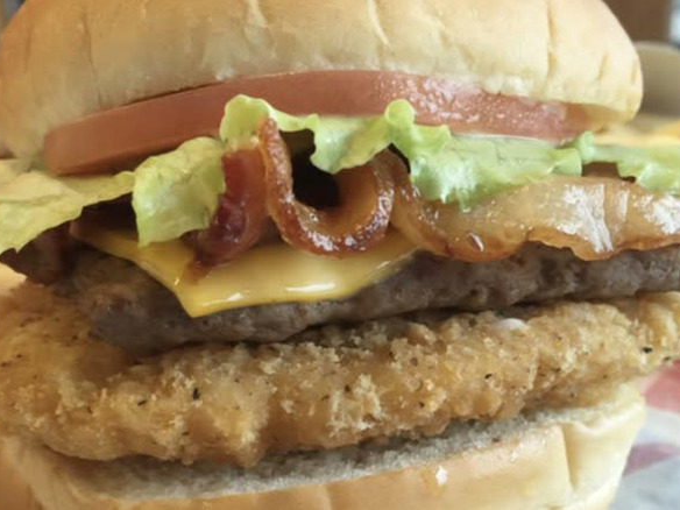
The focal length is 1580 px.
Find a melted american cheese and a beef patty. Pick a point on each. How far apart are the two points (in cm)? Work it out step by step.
Melted american cheese: at (254, 271), depth ~ 22.4 cm
Beef patty: at (398, 294), depth ~ 23.2 cm
Gap across the image ~ 2.1 cm
Depth gap = 23.2 - 22.4 = 0.8 cm
Straight-line distance = sqrt(gap across the image**2 + depth gap**2) = sqrt(2.1**2 + 0.8**2) = 2.2 cm
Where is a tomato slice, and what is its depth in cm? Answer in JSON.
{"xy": [296, 99], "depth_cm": 22.5}
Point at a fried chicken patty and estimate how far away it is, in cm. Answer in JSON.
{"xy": [313, 377], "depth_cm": 22.4}
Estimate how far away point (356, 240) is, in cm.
22.1
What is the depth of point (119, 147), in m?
0.23
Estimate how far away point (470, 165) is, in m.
0.23
